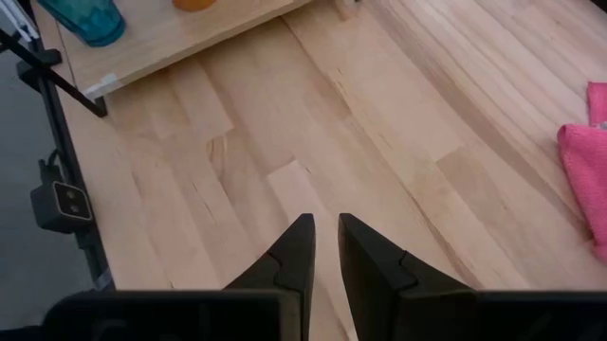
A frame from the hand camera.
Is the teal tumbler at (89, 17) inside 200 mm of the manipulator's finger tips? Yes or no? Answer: no
